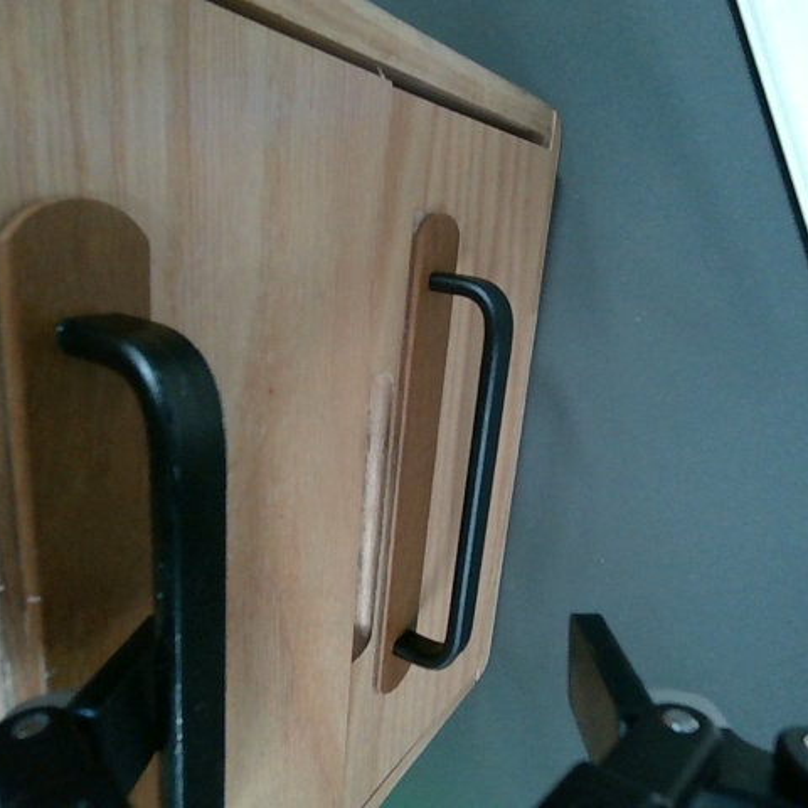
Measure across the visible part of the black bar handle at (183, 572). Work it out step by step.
Actual size: about 9.0 cm
Edges: (126, 316), (223, 746)
Size in pixels = sqrt((223 - 126)^2 + (746 - 316)^2) = 441 px
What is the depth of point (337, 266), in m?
0.194
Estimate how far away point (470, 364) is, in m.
0.282
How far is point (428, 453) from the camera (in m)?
0.272
